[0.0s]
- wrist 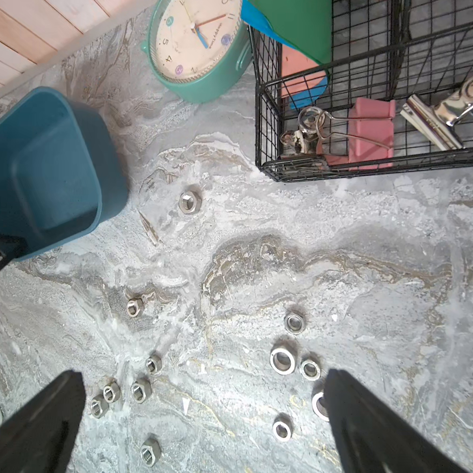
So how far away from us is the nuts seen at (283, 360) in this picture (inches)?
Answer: Approx. 10.4 inches
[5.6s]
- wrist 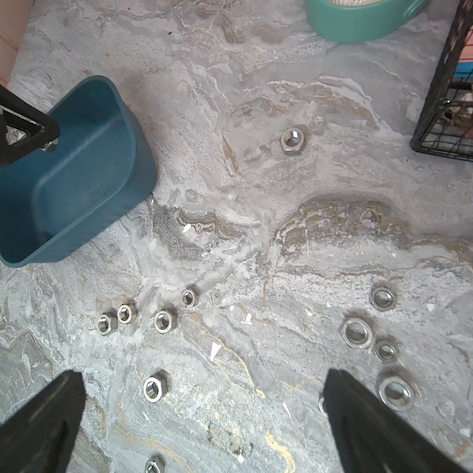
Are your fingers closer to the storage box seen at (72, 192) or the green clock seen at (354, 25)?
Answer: The green clock
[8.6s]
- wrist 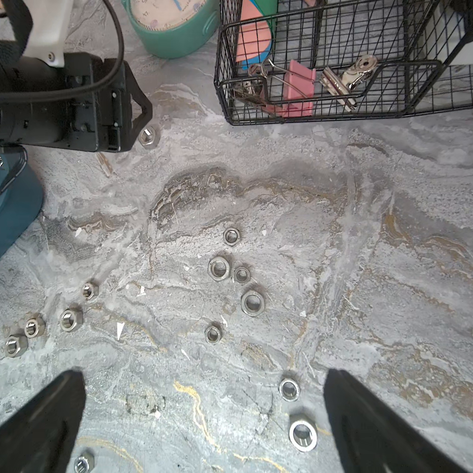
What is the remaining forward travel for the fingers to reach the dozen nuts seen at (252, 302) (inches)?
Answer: Approx. 6.3 inches
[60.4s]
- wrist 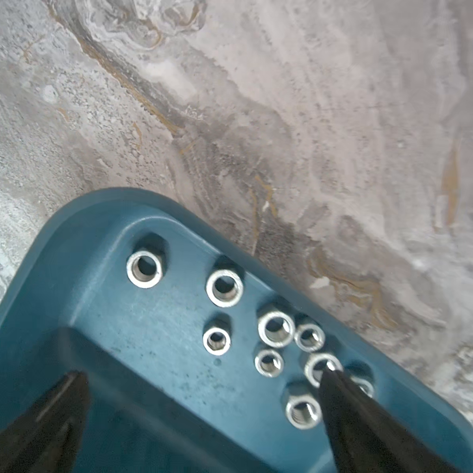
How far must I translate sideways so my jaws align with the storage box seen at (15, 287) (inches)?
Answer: 3.5 inches left
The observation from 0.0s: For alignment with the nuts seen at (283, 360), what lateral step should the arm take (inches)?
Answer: 3.0 inches right
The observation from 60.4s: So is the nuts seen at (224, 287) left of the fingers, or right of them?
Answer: Right
